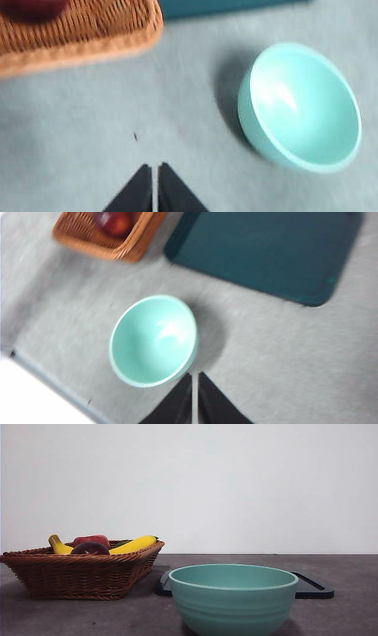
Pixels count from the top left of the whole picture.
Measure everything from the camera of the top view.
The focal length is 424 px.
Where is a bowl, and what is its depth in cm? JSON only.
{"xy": [301, 106], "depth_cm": 45.3}
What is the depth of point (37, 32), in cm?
35.9
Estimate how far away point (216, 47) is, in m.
0.44
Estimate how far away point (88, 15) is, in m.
0.39
